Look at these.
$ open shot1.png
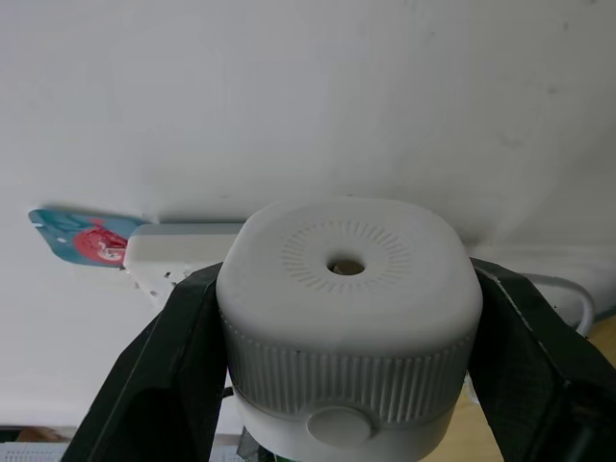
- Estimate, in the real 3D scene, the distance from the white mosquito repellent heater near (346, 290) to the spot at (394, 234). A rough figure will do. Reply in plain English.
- I get 2 cm.
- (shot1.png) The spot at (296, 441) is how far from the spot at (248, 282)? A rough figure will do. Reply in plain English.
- About 3 cm.
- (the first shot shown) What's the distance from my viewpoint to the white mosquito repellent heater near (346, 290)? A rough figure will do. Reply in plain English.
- The white mosquito repellent heater near (346, 290) sits about 7 cm away.
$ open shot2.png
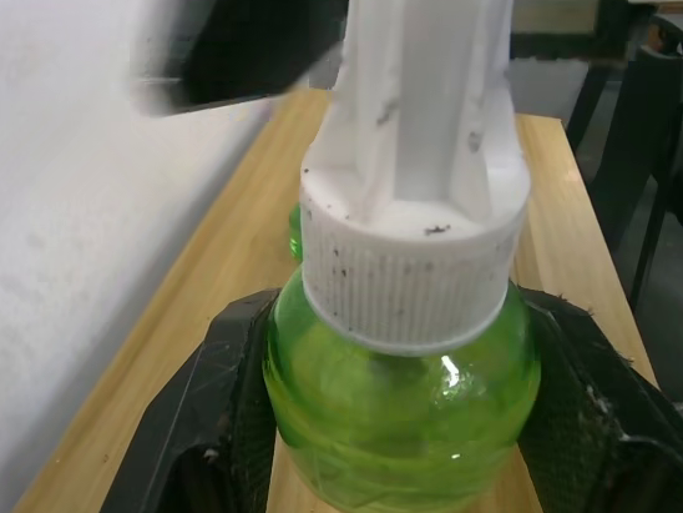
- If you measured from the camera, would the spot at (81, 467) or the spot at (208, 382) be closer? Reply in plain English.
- The spot at (208, 382), by the look of it.
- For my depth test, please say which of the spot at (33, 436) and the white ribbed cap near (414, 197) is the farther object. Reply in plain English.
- The spot at (33, 436), by depth.
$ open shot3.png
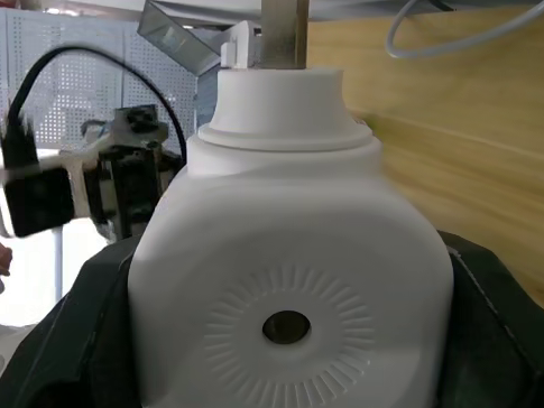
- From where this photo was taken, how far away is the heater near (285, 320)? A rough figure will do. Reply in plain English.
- Looks like 8 cm.
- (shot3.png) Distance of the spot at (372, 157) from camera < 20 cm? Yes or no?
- yes
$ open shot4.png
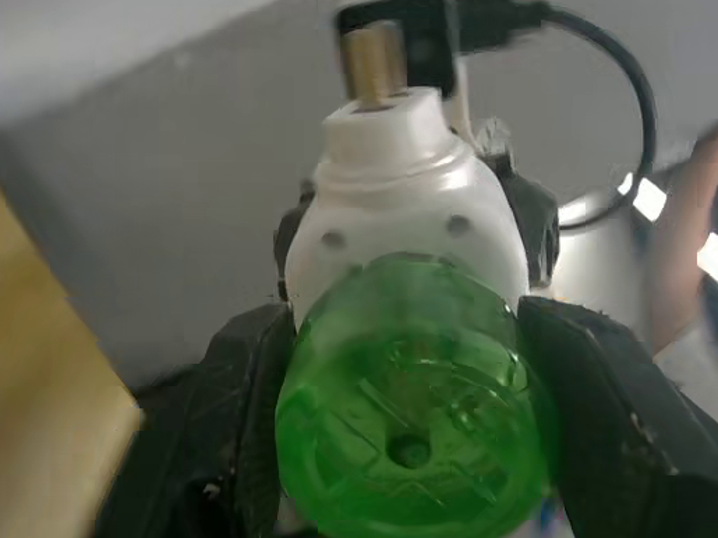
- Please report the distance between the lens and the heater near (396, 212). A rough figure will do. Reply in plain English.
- The camera is 11 cm from the heater near (396, 212).
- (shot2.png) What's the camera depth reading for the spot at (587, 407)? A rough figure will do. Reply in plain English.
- Estimated at 6 cm.
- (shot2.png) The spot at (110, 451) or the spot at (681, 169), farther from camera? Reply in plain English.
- My answer is the spot at (681, 169).
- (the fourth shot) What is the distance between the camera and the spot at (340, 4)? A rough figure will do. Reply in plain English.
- Its depth is about 20 cm.
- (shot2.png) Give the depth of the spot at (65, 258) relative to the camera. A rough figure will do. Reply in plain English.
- I'd say 30 cm.
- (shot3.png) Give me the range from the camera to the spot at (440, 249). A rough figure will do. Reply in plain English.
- Somewhere near 7 cm.
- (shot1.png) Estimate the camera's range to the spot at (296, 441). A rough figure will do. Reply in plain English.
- About 8 cm from the camera.
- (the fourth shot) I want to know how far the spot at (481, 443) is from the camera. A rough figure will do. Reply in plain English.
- It's 7 cm away.
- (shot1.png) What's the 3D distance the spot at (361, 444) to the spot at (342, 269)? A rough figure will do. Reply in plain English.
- Straight line: 4 cm.
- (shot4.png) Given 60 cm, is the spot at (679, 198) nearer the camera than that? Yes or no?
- no
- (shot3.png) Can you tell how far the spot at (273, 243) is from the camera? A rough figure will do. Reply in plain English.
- About 7 cm.
